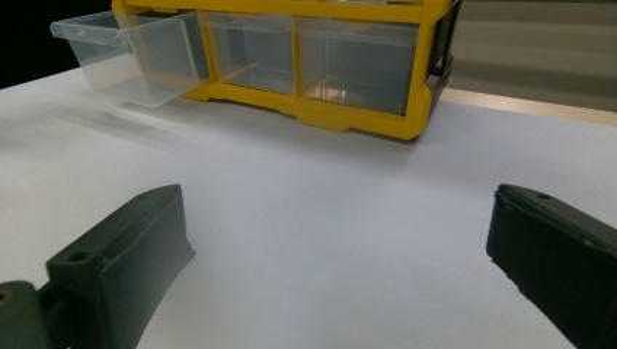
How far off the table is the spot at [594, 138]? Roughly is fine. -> 0 millimeters
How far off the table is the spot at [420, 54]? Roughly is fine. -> 86 millimeters
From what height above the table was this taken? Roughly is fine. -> 164 millimeters
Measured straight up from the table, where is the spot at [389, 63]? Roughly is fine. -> 71 millimeters
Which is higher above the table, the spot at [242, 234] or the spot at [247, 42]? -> the spot at [247, 42]
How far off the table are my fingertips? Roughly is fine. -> 91 millimeters
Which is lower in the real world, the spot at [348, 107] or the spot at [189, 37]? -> the spot at [348, 107]
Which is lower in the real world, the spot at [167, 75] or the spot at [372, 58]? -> the spot at [167, 75]
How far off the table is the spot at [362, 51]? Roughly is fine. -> 79 millimeters
